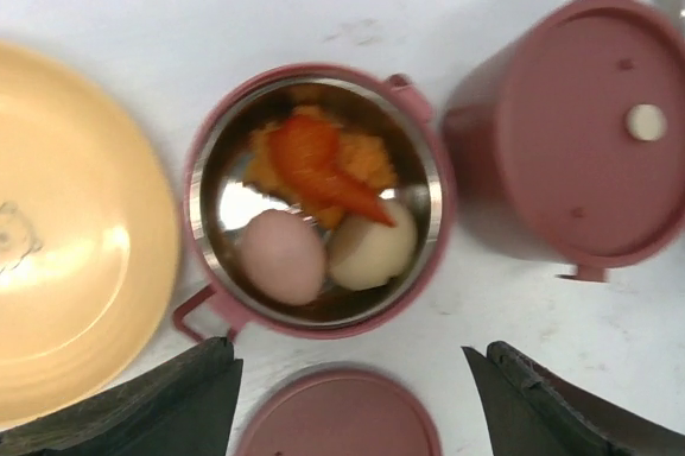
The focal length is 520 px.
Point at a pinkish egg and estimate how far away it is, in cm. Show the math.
Pixel: (283, 254)
Edges: (241, 235), (324, 277)
Span in the image = √((324 - 241)² + (277 - 235)²) = 93 px
Real span ≈ 5.2 cm
Distance = focal length × real span / span in the image = 520 × 5.2 / 93 = 29.1 cm
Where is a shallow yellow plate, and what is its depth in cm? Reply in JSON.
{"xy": [27, 225], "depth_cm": 28.4}
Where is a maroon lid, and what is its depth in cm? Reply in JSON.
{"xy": [338, 454], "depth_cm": 35.0}
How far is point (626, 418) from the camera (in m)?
0.088
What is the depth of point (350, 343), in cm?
34.9
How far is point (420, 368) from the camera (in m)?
0.366
